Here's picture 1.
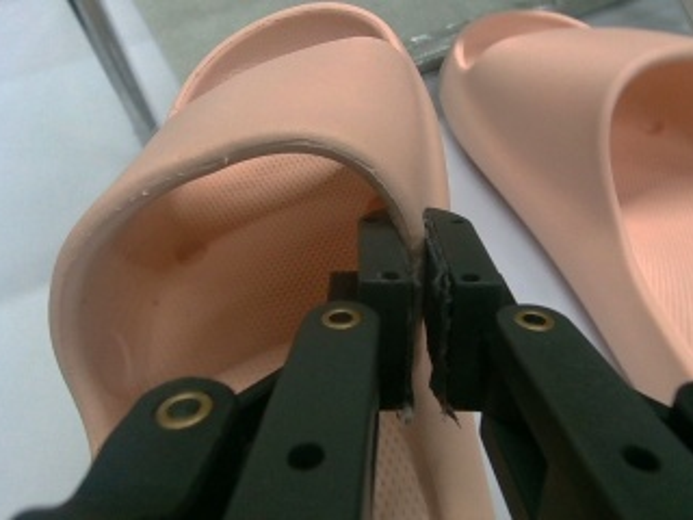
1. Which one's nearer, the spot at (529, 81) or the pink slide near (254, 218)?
pink slide near (254, 218)
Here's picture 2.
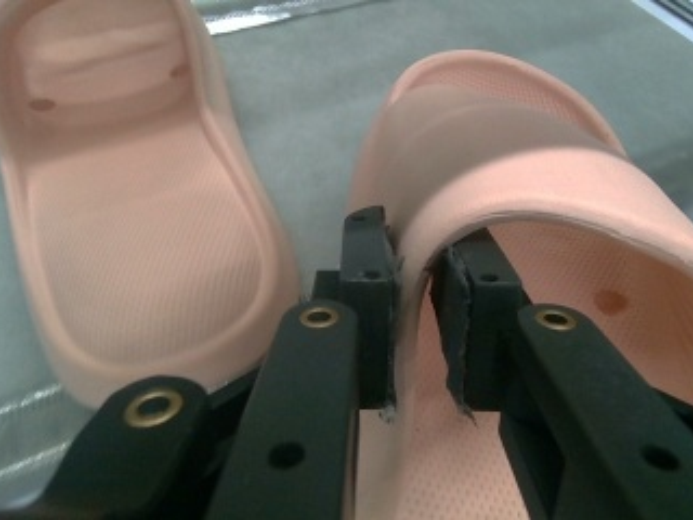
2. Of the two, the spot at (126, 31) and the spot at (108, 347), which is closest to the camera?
spot at (108, 347)
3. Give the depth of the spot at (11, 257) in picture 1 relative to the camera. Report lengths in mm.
230
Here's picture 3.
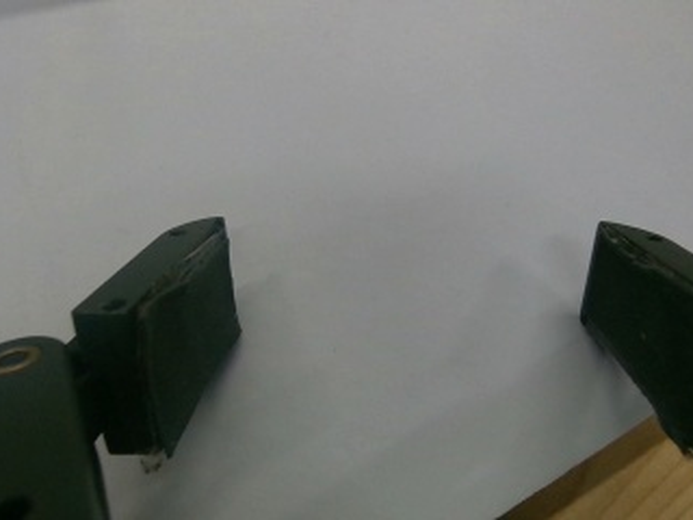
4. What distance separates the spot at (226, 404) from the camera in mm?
96
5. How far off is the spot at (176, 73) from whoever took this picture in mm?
158
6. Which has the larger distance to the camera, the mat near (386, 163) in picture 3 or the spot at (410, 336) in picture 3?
mat near (386, 163) in picture 3
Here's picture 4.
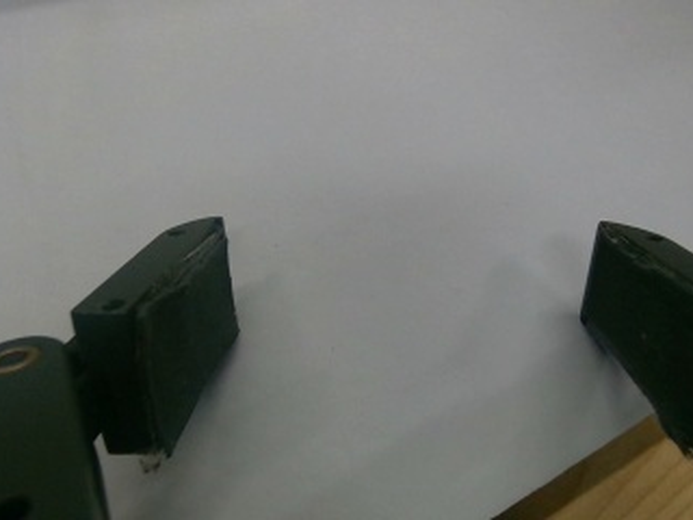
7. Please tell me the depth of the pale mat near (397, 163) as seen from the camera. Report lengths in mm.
132
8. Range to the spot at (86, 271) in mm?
114
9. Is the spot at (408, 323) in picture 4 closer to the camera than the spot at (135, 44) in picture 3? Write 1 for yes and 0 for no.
1
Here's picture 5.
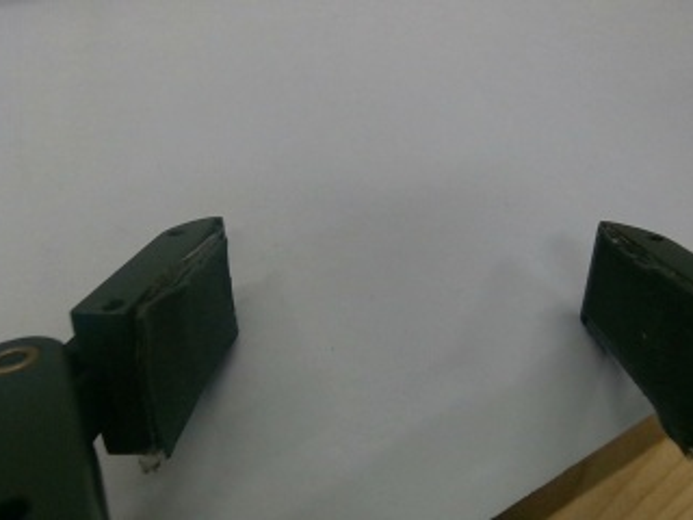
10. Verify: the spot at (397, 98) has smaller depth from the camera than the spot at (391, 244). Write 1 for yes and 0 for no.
0
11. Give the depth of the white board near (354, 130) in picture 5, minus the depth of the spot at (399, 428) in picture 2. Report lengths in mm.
42
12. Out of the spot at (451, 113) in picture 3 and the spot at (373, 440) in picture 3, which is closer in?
spot at (373, 440) in picture 3
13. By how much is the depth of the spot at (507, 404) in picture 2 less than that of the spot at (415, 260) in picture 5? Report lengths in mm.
33
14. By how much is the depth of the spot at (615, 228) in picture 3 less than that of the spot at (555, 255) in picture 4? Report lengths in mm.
32
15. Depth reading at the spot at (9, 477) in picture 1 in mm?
173
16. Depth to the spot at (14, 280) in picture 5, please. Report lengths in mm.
115
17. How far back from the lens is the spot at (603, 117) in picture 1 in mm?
154
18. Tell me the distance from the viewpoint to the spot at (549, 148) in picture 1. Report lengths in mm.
182
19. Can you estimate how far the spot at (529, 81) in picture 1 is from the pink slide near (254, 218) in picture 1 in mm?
125
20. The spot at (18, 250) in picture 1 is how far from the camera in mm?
232
